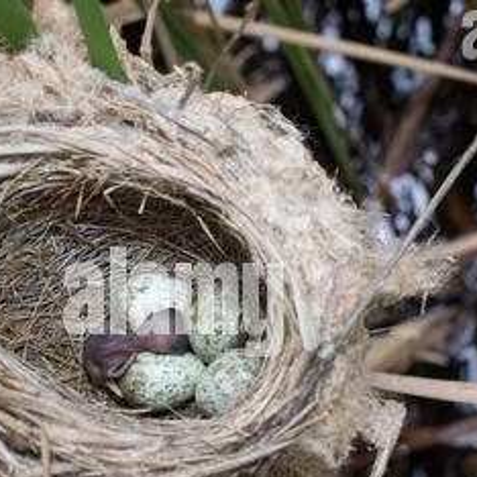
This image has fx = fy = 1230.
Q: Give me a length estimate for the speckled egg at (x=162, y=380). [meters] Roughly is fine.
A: About 0.02 m
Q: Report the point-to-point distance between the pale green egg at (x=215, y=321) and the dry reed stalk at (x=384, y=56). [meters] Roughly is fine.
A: About 0.08 m
